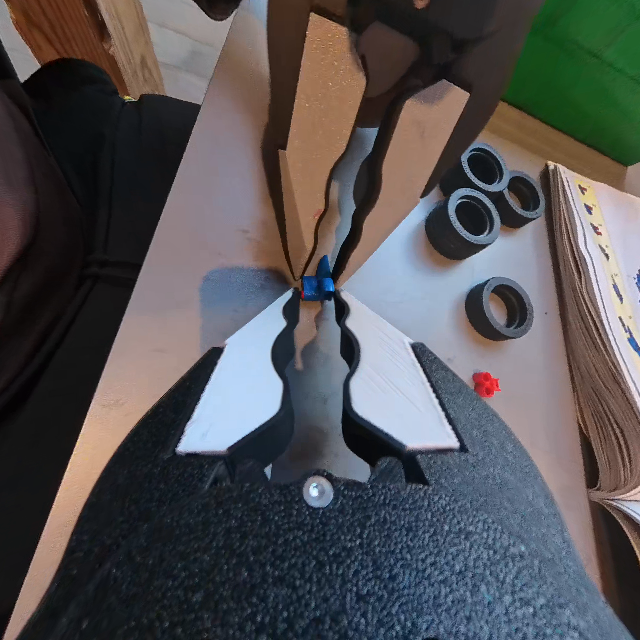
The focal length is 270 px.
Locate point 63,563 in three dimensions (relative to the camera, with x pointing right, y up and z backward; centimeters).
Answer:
(-4.4, -4.2, -4.6)

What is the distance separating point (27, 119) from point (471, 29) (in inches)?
12.27

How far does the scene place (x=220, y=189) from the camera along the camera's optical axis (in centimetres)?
15.8

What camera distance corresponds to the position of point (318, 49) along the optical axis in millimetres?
93

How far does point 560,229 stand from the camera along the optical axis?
21.5cm

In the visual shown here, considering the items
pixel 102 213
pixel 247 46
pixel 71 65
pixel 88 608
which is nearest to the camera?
pixel 88 608

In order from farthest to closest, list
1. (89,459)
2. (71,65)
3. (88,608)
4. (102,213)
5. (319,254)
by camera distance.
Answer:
(71,65), (102,213), (319,254), (89,459), (88,608)

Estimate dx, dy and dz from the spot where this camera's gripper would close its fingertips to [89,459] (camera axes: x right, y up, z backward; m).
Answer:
(-0.098, -0.073, 0.038)

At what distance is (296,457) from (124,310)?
0.559 ft

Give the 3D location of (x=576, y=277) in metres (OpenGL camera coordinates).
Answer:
(0.190, 0.032, -0.199)

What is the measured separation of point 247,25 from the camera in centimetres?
19.1

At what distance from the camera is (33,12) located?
507 millimetres

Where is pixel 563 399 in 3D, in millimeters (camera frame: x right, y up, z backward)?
(171, -56, -189)

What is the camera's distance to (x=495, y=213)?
0.181 metres

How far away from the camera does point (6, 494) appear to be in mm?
161

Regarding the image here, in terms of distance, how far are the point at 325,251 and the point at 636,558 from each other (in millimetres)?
281

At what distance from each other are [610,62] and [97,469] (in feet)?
1.370

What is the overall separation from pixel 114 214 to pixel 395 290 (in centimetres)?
23.0

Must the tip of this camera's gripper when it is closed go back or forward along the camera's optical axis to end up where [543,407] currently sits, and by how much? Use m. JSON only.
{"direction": "forward", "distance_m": 0.030}

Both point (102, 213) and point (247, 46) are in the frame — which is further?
point (102, 213)

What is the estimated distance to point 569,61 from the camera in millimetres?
209

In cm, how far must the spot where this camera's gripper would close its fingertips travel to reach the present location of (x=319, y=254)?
2.9

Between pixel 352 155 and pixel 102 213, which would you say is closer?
pixel 352 155

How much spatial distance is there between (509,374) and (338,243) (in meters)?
0.145

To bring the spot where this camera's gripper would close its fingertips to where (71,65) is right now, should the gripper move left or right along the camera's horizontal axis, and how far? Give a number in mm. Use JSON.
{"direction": "left", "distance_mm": 223}

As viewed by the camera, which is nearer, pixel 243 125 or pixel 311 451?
pixel 311 451

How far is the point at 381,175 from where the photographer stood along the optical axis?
117 millimetres
